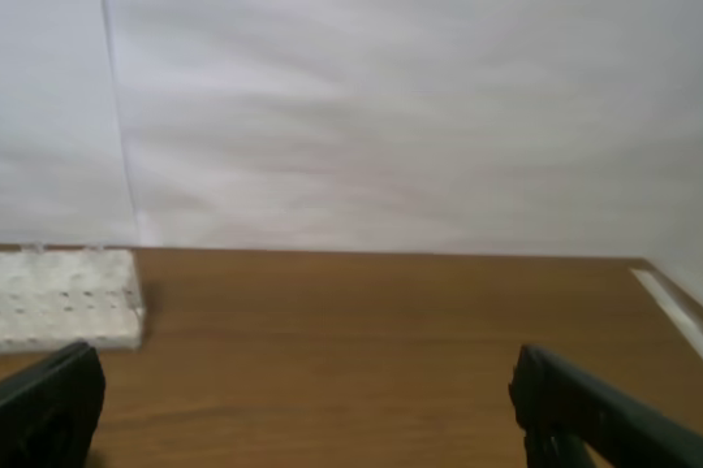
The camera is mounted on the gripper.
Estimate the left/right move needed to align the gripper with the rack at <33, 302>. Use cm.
Should be 27.3 centimetres left.
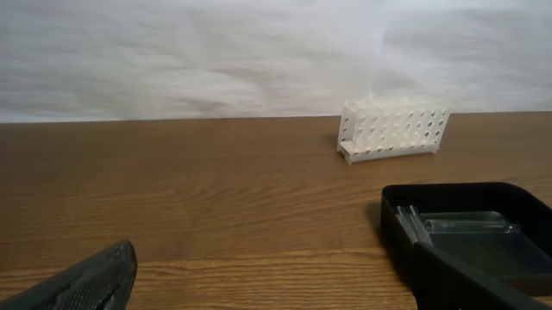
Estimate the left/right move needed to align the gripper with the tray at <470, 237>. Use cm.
Should be 22.8 centimetres right.
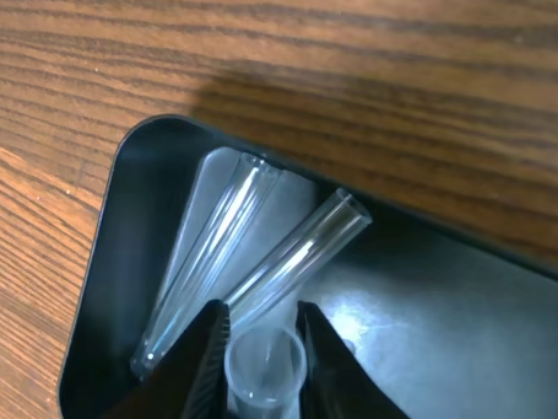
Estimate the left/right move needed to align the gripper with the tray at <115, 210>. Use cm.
Should be 5.2 centimetres left.
